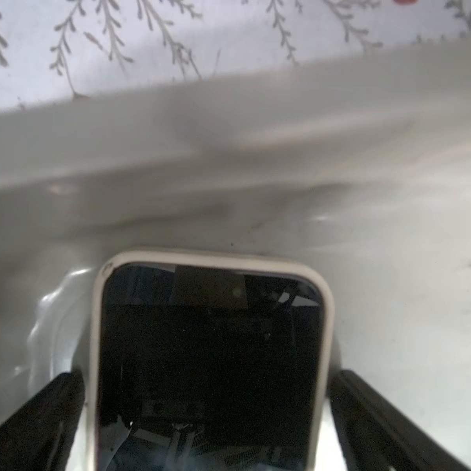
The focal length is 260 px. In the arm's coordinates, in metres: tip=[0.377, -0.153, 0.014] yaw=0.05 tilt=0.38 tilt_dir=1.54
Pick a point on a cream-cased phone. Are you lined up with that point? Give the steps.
Cream-cased phone: at (209, 367)
Where the gripper would land: (202, 384)
Gap right in the picture ≈ 0.002 m
Gap up in the picture ≈ 0.010 m
Picture right, in the arm's axes = (cos(yaw), sin(yaw)) = (cos(0.05), sin(0.05)) = (0.999, 0.050)
Picture up, in the arm's axes = (-sin(yaw), cos(yaw)) = (-0.050, 0.999)
Move = gap right · picture right + gap up · picture up = 0.002 · (0.999, 0.050) + 0.010 · (-0.050, 0.999) = (0.001, 0.010) m
New position = tip + move = (0.377, -0.153) + (0.001, 0.010) = (0.378, -0.143) m
Length of the move = √(0.001² + 0.010²) = 0.010 m
Lined up (within 0.02 m)? 0.010 < 0.02, so yes
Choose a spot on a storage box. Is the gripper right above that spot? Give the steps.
Storage box: at (111, 163)
Where the gripper would land: (202, 384)
Gap right in the picture ≈ -0.031 m
Gap up in the picture ≈ 0.075 m
Picture right, in the arm's axes = (cos(yaw), sin(yaw)) = (cos(0.05), sin(0.05)) = (0.999, 0.050)
Picture up, in the arm's axes = (-sin(yaw), cos(yaw)) = (-0.050, 0.999)
Move = gap right · picture right + gap up · picture up = -0.031 · (0.999, 0.050) + 0.075 · (-0.050, 0.999) = (-0.035, 0.073) m
New position = tip + move = (0.377, -0.153) + (-0.035, 0.073) = (0.342, -0.080) m
Length of the move = √((-0.035)² + 0.073²) = 0.081 m
Lined up (within 0.02 m)? 0.081 ≥ 0.02, so no
